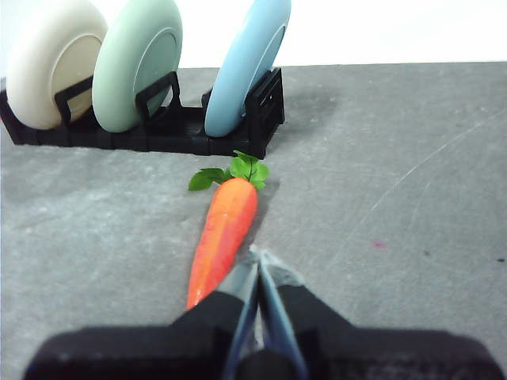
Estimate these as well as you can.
Reading the photo right to left like a line of Arabic text, do you come to the plate located at (141, 47) after or before the photo's centre? After.
Suppose the plate located at (141, 47) moved straight down the image without any sideways drift. Would it end up in the right half of the frame? No.
